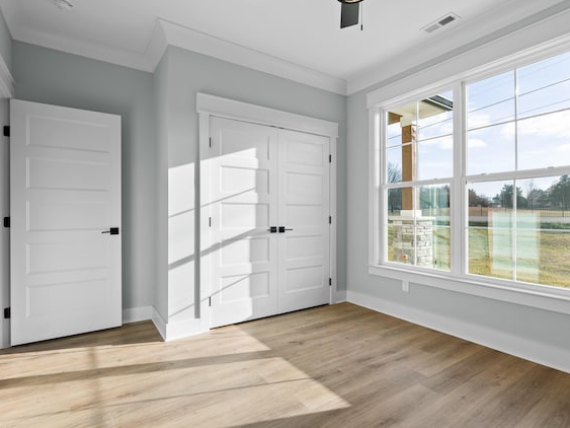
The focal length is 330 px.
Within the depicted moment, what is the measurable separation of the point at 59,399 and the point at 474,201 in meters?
3.53

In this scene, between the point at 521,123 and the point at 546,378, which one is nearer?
the point at 546,378

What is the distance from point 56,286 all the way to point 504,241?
4.01 metres

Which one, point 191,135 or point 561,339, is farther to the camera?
point 191,135

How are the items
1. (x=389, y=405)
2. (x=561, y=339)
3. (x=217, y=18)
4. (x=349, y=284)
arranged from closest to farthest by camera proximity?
(x=389, y=405)
(x=561, y=339)
(x=217, y=18)
(x=349, y=284)

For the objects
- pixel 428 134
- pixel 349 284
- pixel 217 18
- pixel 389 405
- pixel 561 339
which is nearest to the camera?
pixel 389 405

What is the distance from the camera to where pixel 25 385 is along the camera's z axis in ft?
7.33

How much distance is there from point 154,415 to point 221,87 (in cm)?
284

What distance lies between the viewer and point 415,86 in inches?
137

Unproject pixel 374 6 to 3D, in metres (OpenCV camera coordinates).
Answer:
(0.73, -1.70, 2.73)

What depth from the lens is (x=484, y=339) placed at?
288 centimetres

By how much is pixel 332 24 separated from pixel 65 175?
9.22 feet

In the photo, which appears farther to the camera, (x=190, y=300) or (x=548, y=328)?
(x=190, y=300)

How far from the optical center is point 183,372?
7.92ft

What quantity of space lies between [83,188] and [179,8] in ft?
6.00

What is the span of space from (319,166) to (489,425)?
2.94 m

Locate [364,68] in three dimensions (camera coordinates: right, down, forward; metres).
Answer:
(0.94, -1.70, 3.89)

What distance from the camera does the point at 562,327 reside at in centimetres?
243

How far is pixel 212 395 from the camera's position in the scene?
2.12 m

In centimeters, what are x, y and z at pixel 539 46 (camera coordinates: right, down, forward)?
(197, -130, 256)

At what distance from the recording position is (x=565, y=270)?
2496 millimetres

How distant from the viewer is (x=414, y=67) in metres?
3.51

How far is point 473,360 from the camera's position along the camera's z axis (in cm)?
259
